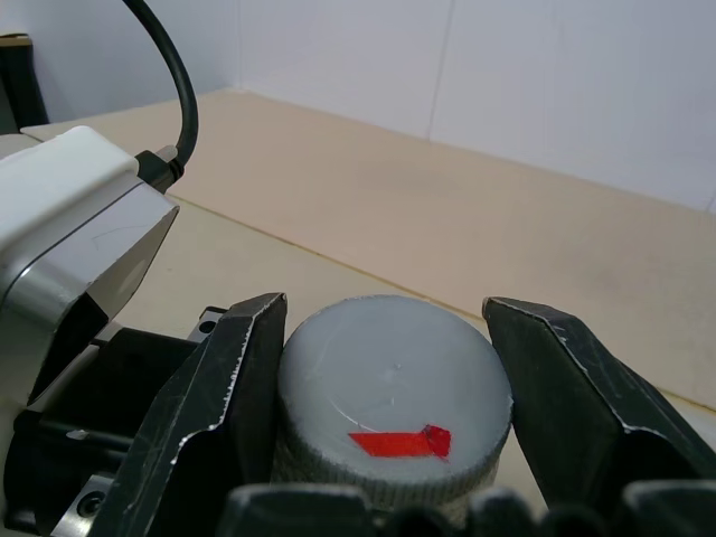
Prompt: For the log: distance between pixel (106, 178) and the lid @ (392, 408)? [centimetres] Format: JSON
Response: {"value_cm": 7.4}

Prompt: Taking depth into account, what's the distance between pixel (693, 389) and pixel (539, 309)? [centimetres] Format: JSON
Response: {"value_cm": 28.3}

Prompt: Pixel (106, 178) or pixel (458, 73): which one is farther away from the camera? Format: JSON
Response: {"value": "pixel (458, 73)"}

